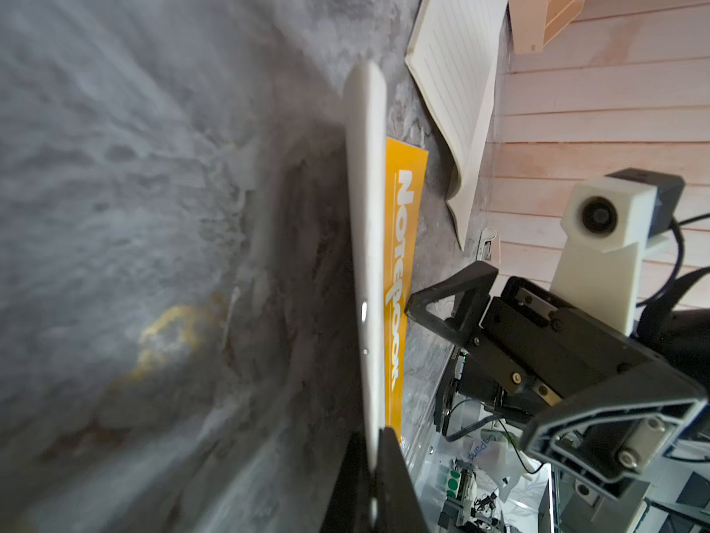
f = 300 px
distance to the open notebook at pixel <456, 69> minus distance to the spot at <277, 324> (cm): 9.4
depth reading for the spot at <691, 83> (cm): 45.9
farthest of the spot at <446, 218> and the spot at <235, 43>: spot at <446, 218>
